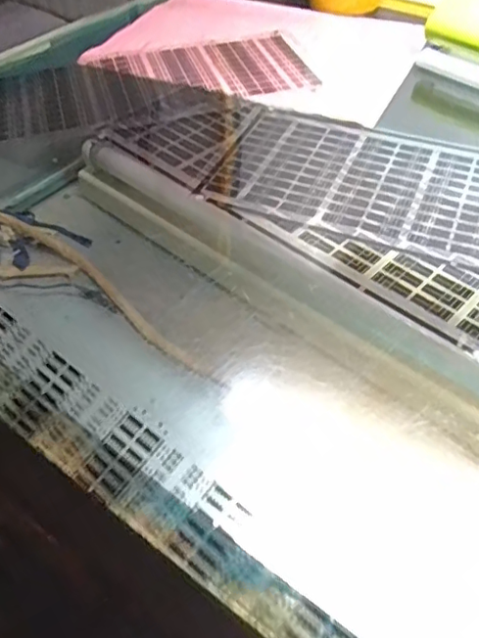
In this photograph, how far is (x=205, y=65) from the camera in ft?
1.81

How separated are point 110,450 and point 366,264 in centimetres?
19.7

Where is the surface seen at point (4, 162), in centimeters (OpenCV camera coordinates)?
(-27.8, -18.5, 68.8)

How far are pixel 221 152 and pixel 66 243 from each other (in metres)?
0.25

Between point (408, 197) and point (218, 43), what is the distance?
0.29 meters

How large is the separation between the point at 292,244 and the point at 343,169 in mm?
94

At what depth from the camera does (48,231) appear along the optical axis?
64.4 centimetres

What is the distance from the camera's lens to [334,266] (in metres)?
0.37

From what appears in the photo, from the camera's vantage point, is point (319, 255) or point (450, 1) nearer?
point (319, 255)

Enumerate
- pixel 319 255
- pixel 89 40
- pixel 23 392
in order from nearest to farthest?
pixel 23 392 < pixel 319 255 < pixel 89 40

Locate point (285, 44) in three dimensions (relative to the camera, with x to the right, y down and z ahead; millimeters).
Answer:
(47, -280, 591)

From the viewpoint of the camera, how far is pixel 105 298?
0.58 metres

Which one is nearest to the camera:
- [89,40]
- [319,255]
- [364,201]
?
[319,255]

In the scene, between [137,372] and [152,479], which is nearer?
[152,479]

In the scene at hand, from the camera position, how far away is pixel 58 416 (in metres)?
0.29

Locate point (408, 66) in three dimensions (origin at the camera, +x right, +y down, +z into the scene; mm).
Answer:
(164, -245, 562)

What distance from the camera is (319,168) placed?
0.44 metres

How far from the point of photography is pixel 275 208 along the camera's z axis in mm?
409

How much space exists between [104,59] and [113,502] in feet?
1.50

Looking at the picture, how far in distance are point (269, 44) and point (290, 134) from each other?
17.4 cm

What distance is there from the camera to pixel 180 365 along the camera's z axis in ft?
1.79

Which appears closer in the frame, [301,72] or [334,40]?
[301,72]

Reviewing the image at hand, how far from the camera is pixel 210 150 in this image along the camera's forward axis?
1.505 feet
